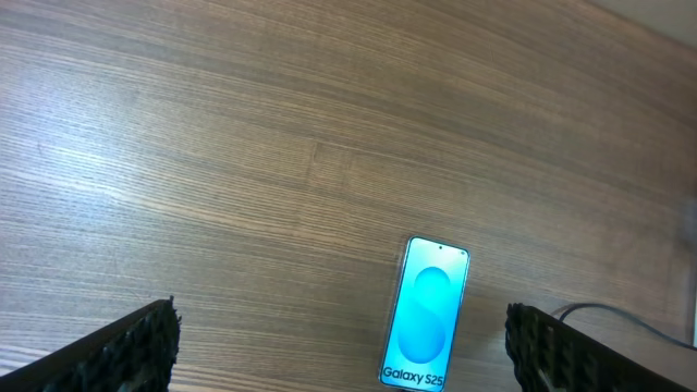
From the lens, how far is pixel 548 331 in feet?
0.267

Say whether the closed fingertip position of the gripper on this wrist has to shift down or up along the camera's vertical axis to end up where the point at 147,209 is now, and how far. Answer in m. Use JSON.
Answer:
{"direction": "up", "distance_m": 0.023}

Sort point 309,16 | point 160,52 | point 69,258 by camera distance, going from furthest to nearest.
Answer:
1. point 309,16
2. point 160,52
3. point 69,258

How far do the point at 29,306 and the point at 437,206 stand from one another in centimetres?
36.8

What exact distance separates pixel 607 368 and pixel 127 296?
0.331 m

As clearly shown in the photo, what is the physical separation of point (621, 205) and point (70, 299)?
1.966ft

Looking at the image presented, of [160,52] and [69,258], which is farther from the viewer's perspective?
[160,52]

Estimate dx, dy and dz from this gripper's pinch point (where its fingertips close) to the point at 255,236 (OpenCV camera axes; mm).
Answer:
(-85, 3, 230)

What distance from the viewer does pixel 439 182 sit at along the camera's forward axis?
0.380 meters

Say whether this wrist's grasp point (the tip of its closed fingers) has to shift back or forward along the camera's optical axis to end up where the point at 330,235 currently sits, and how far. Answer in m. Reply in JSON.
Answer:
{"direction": "forward", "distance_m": 0.248}

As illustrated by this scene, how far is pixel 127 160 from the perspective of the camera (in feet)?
0.999

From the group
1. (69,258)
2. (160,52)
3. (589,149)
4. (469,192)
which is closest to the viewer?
(69,258)

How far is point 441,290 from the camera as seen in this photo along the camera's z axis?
35.8 centimetres

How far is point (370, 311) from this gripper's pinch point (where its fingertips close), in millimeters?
263

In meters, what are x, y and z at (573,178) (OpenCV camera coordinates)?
(0.275, -0.024, 0.429)

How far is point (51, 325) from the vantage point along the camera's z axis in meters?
0.277

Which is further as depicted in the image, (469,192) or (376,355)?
(469,192)

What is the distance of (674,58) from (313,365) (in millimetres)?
635

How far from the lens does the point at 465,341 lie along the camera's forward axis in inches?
14.48

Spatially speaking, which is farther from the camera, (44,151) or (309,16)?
(309,16)

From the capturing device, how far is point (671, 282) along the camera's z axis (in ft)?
1.484

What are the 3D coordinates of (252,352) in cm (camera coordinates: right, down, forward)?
(-8.7, 13.8, 31.4)

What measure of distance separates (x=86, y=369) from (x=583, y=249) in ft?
1.598

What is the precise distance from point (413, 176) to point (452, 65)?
141mm

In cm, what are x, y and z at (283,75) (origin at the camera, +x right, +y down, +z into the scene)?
(-6.5, -12.0, 34.8)

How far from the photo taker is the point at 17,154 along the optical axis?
284mm

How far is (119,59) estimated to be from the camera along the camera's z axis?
311 millimetres
